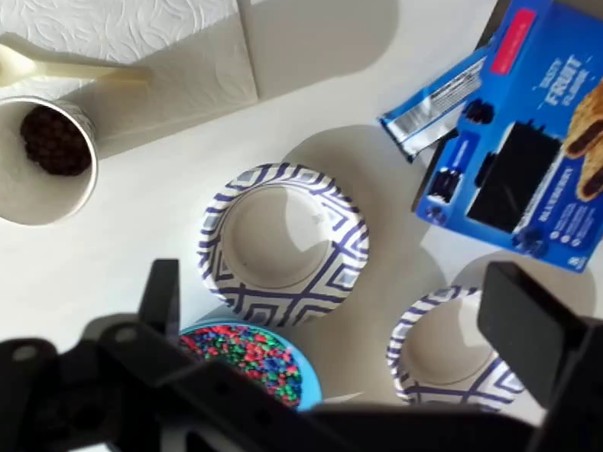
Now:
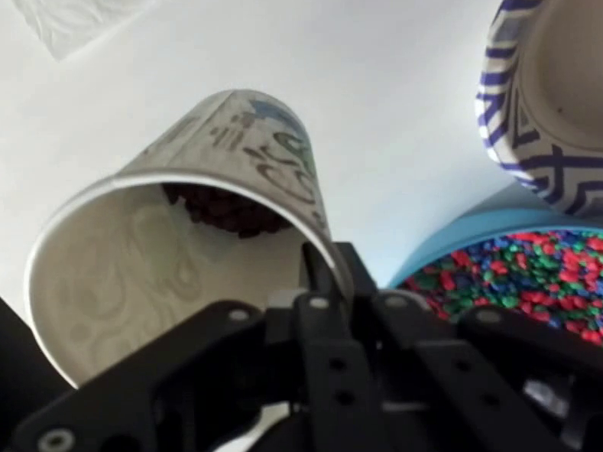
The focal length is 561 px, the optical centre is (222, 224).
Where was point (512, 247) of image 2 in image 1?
[219, 338]
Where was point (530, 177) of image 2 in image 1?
[224, 297]
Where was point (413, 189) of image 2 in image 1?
hidden
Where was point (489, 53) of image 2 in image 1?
[201, 231]
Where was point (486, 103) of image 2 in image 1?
[201, 256]
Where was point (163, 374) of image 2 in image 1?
on the gripper
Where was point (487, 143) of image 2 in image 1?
[203, 277]
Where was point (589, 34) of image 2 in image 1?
[254, 228]
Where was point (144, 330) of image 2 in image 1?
hidden
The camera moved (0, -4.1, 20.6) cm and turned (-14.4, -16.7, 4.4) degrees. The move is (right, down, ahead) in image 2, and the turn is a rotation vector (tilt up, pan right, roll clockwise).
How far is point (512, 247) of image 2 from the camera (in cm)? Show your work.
In image 1: (219, 338)
Lens distortion: small
Without the rotation = (219, 338) rotated by (14.4, 16.7, -4.4) degrees = (390, 190)
Parallax in x = 390 − 512 = -122 px
Pixels from centre = 390 − 222 = 168 px
Depth = (focal length × move right − pixels from centre × move ahead) ÷ parallax = (561 × 0 − 168 × 20.6) ÷ (-122) = (0 − 3460.8) ÷ (-122) = -3460.8 ÷ (-122) = 28.4 cm
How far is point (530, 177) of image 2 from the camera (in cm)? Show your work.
In image 1: (224, 297)
Lens distortion: small
Without the rotation = (224, 297) rotated by (14.4, 16.7, -4.4) degrees = (394, 147)
Parallax in x = 394 − 530 = -136 px
Pixels from centre = 394 − 222 = 172 px
Depth = (focal length × move right − pixels from centre × move ahead) ÷ parallax = (561 × 0 − 172 × 20.6) ÷ (-136) = (0 − 3543.2) ÷ (-136) = -3543.2 ÷ (-136) = 26.1 cm
